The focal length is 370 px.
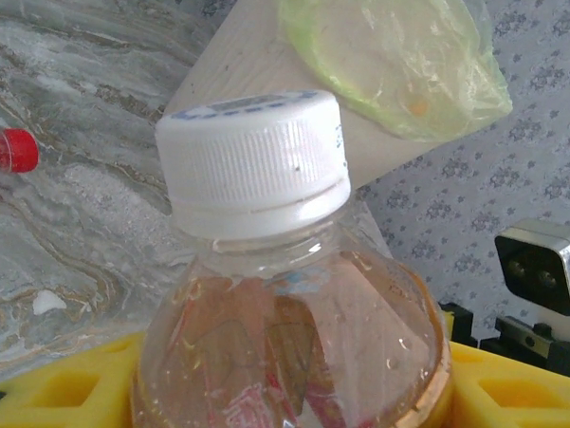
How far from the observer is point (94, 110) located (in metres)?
0.386

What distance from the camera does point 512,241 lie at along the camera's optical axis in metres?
0.199

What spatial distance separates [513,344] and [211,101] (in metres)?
0.315

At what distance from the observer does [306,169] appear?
68 mm

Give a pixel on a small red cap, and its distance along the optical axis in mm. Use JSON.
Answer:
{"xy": [14, 150], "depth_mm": 266}

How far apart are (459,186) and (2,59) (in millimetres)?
703

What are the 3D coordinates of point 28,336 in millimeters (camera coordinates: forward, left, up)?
(259, 179, -86)

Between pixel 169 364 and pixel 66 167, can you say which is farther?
pixel 66 167

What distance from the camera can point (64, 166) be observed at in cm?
33.4

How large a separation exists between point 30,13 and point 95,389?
0.459 meters

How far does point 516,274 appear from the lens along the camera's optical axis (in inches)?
8.19

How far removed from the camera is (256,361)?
0.060m

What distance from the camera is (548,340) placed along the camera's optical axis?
0.207 metres

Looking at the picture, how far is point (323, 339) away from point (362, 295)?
0.012 meters

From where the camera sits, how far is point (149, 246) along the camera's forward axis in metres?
0.359

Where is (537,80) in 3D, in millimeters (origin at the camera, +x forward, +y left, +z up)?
(619, -427, 226)

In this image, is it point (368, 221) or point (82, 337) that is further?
point (368, 221)

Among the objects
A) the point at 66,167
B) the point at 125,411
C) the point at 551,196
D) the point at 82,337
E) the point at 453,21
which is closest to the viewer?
the point at 125,411
